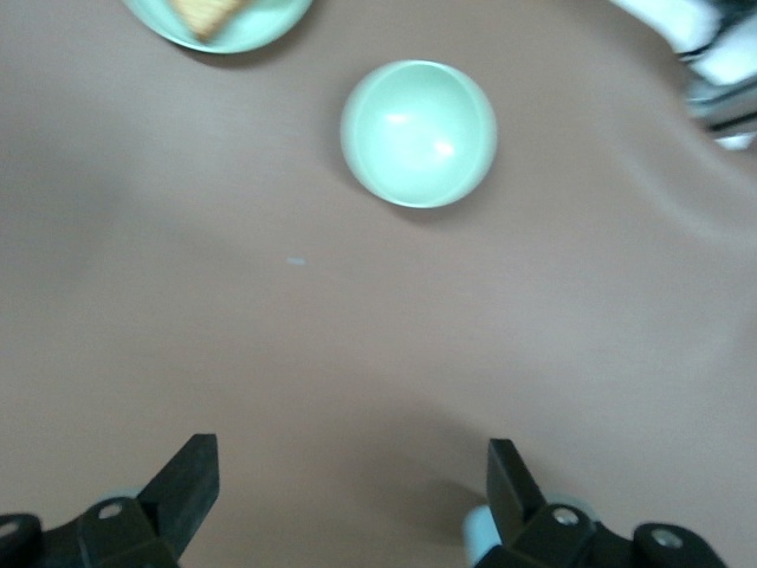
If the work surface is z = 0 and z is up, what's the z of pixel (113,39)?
0.0 cm

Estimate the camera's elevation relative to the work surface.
48.9 cm

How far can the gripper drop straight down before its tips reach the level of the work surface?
33.1 cm

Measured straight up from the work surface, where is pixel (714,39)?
4.6 cm

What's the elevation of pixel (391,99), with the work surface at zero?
2.8 cm

